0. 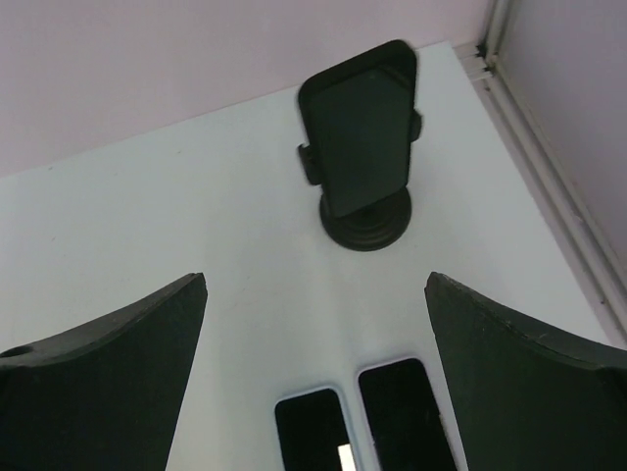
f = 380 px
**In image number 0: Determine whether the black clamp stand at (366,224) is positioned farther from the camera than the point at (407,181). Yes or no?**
yes

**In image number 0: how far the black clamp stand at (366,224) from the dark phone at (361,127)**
207 mm

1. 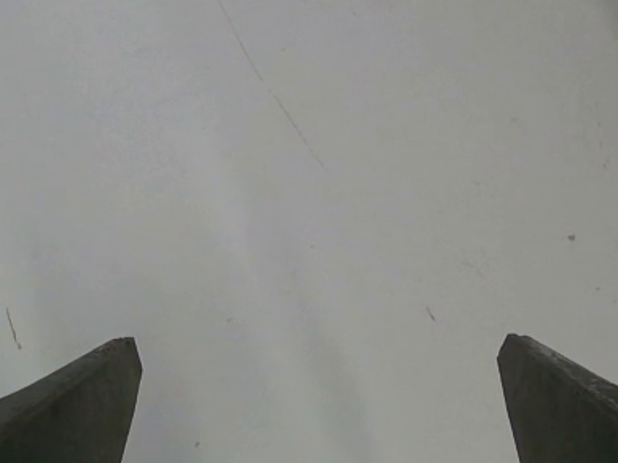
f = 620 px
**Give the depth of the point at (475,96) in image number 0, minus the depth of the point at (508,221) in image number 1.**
117 mm

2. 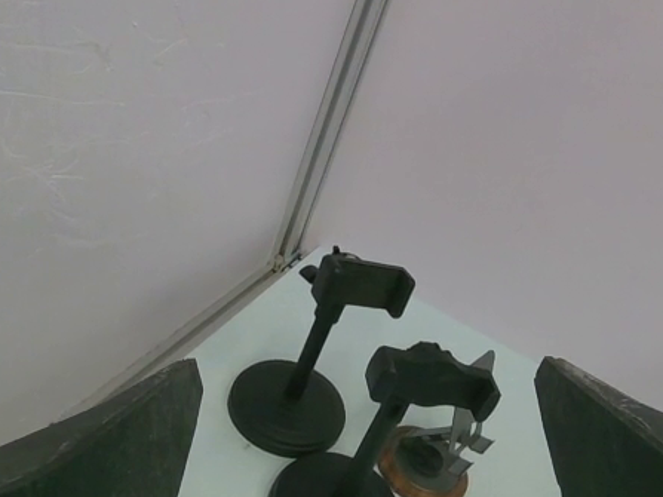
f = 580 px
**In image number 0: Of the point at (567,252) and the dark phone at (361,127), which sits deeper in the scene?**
the point at (567,252)

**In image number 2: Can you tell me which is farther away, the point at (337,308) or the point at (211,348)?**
the point at (211,348)

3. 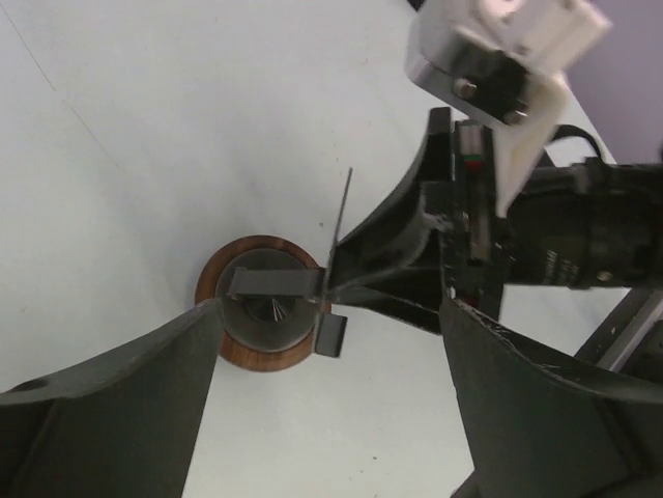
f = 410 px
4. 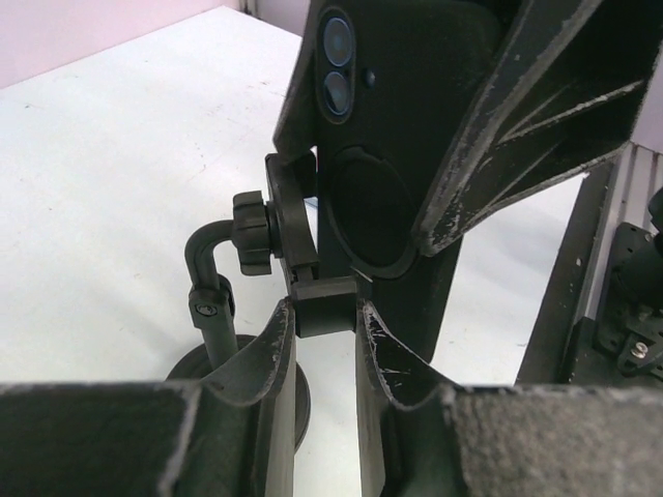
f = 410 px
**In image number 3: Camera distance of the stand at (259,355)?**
276 mm

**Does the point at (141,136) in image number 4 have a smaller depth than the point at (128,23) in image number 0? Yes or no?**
no

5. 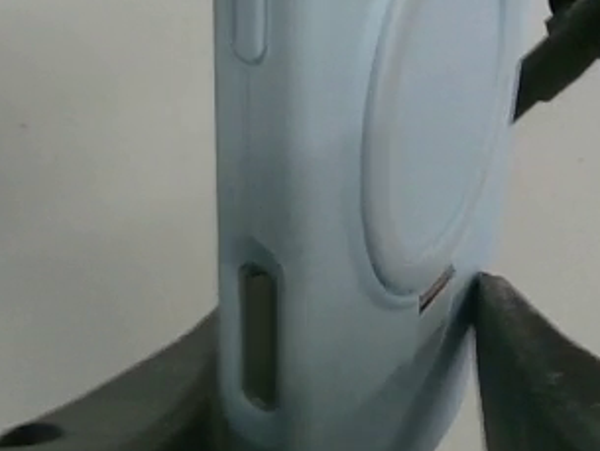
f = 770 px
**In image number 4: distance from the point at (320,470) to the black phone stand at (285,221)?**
99 mm

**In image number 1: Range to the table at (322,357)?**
351 mm

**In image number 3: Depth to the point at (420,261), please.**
192 mm

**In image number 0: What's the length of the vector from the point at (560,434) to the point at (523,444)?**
15 mm

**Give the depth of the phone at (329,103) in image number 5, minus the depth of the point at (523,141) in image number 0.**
-404 mm

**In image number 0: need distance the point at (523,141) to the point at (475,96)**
86 mm

